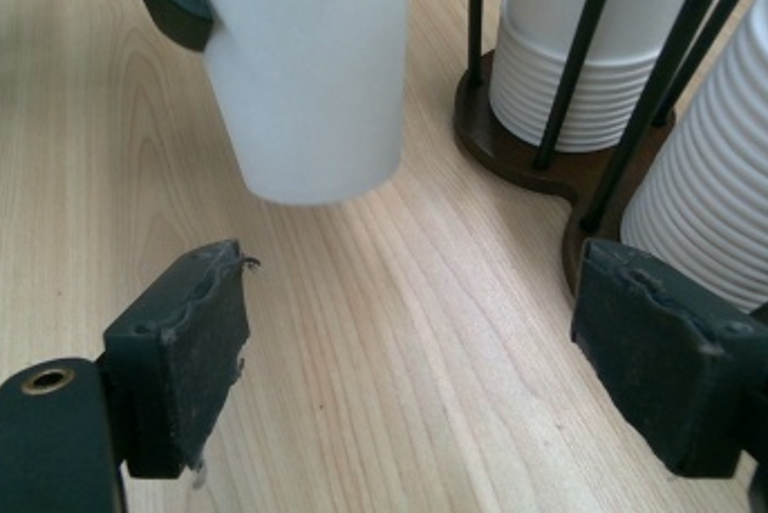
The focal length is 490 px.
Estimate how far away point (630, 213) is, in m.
0.19
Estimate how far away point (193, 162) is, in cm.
26.4
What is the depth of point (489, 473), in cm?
16.9
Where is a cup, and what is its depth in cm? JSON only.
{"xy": [305, 77], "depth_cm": 12.0}
